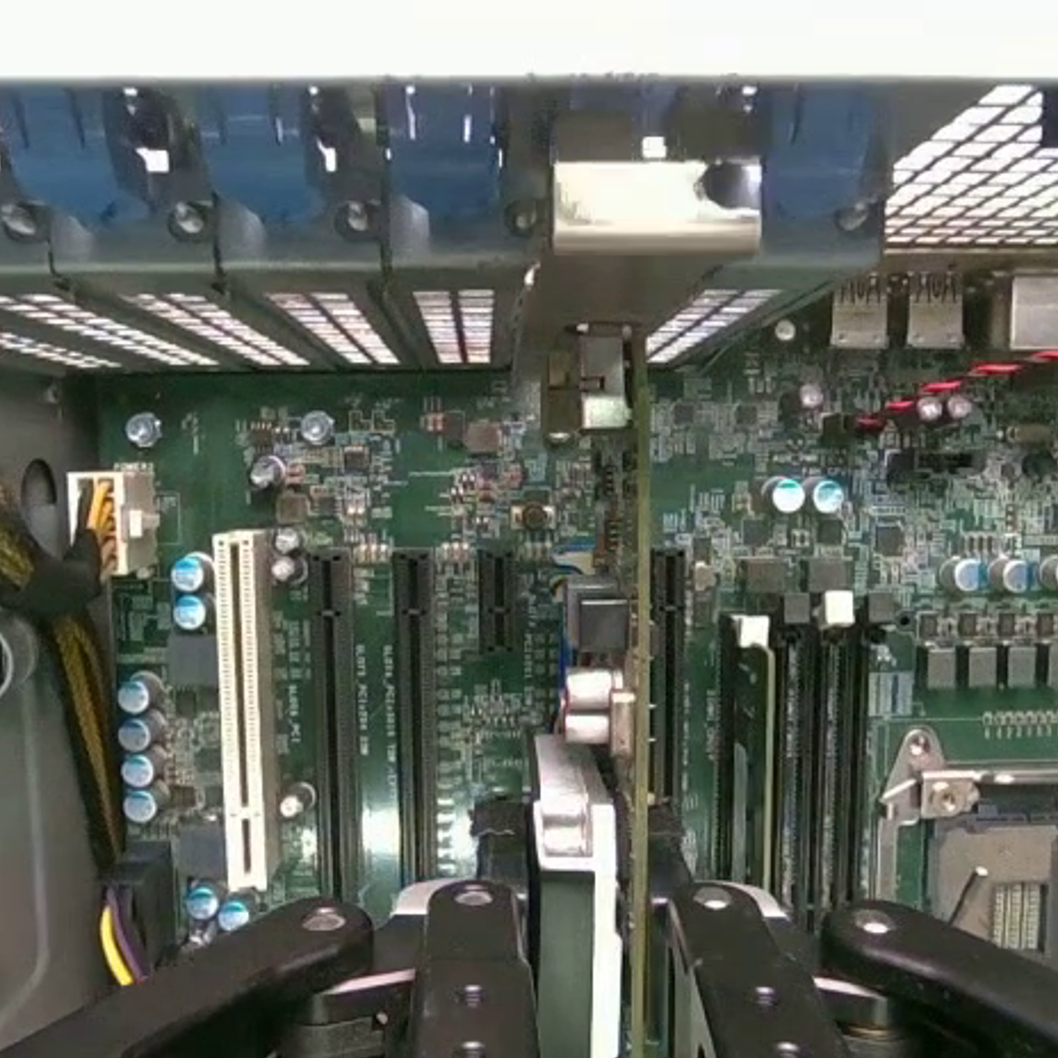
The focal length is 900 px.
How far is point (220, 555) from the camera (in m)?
0.205
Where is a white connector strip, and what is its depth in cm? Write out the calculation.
Position in the image: (240, 552)
Endpoints: (240, 532), (255, 888)
Apparent size = √((255 − 240)² + (888 − 532)²) = 356 px
True size ≈ 8.5 cm
Depth = focal length × true size / apparent size = 900 × 8.5 / 356 = 21.5 cm
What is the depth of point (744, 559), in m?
0.223
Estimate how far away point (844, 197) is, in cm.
10.4
